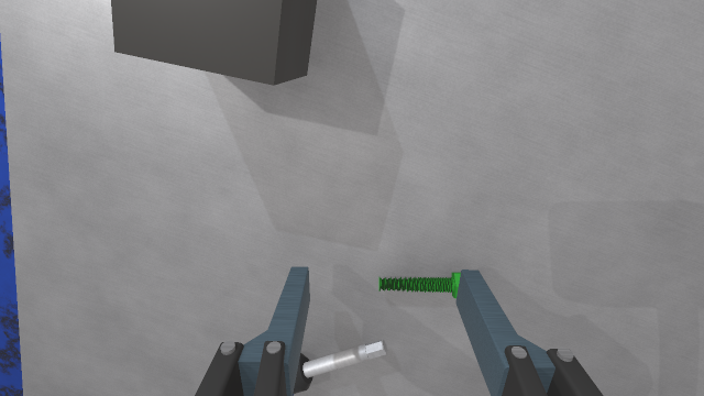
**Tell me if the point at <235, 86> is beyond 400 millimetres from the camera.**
no

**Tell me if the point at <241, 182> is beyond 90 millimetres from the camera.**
yes

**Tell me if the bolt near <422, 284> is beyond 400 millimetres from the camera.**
no

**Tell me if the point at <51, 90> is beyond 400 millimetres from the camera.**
no

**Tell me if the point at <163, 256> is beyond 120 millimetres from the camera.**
yes

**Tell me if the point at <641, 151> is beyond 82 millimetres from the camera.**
yes

